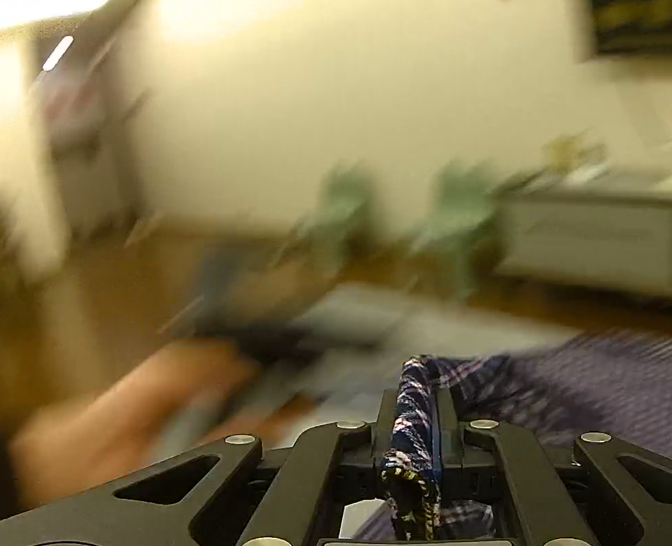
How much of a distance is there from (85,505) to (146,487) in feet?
0.04

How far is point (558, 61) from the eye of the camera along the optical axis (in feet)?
5.23

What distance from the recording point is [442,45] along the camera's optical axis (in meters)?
1.95

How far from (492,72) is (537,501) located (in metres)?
2.01

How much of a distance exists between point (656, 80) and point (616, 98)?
16.3cm

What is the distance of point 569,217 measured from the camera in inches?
56.76

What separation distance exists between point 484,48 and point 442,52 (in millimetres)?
205

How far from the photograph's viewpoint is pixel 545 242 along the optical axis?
153.0 cm

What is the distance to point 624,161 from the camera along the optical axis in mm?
1519

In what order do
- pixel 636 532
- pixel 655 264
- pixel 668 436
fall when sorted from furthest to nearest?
1. pixel 655 264
2. pixel 668 436
3. pixel 636 532

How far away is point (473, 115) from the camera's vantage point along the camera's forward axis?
194.1cm

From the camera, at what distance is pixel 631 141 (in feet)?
4.86

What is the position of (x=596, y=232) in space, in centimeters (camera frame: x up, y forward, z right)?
(12.9, 138.0, 76.6)

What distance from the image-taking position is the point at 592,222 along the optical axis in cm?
138.2

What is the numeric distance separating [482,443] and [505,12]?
1.98 meters

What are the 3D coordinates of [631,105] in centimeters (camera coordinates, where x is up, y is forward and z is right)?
(58.6, 144.2, 95.9)

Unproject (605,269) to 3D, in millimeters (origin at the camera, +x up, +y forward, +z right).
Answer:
(20, 1387, 802)

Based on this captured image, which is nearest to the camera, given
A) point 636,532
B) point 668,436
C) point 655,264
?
point 636,532

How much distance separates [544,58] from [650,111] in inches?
17.35

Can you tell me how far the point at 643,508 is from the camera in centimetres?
5.9

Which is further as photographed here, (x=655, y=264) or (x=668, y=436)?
(x=655, y=264)
